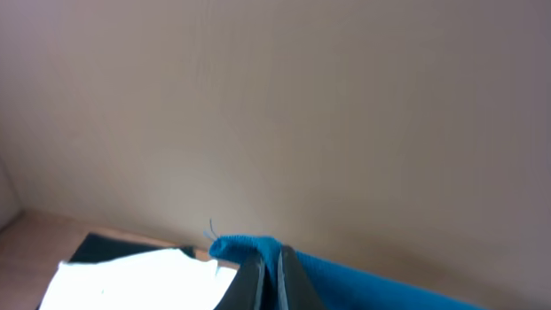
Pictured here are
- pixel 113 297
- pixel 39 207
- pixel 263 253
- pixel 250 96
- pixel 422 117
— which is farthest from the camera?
pixel 39 207

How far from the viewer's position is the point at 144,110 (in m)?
0.435

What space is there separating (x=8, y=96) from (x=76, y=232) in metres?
0.302

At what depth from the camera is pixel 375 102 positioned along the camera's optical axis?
361mm

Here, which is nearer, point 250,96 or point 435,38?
point 435,38

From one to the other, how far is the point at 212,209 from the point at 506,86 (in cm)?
46.8

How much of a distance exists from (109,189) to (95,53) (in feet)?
0.874

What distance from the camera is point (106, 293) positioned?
51.9 centimetres

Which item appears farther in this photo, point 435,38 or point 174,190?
point 174,190

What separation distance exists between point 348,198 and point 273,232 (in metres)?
0.167

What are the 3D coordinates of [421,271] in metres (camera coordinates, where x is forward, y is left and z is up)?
(0.561, -0.286, -0.229)

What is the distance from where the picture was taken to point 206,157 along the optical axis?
0.464 m

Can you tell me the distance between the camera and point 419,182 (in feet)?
1.374

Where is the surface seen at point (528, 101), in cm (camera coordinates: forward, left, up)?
(31.8, -28.1, 6.0)

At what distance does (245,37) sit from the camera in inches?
13.91

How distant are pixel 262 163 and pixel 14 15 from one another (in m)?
0.394

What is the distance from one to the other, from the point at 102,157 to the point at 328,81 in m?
0.406

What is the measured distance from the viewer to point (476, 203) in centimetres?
42.7

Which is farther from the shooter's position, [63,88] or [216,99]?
[63,88]

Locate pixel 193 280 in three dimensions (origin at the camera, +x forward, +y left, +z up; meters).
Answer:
(0.562, 0.161, -0.247)

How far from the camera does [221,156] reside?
1.501 ft

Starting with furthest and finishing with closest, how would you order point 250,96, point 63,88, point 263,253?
point 63,88, point 250,96, point 263,253

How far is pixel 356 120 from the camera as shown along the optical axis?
38.0 cm
